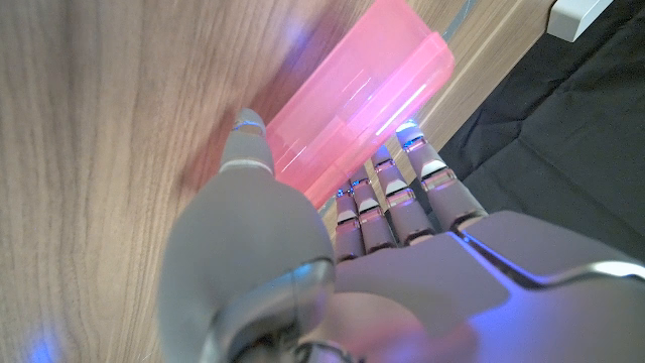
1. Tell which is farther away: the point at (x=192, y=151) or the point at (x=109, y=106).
the point at (x=192, y=151)
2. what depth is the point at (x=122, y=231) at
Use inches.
approximately 7.4 inches
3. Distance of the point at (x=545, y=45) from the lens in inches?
approximately 17.6 inches
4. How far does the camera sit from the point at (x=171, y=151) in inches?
approximately 6.5 inches
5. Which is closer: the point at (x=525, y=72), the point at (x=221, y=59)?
the point at (x=221, y=59)
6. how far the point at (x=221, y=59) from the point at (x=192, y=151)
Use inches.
approximately 2.7 inches
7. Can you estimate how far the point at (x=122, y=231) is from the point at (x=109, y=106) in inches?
approximately 4.2 inches
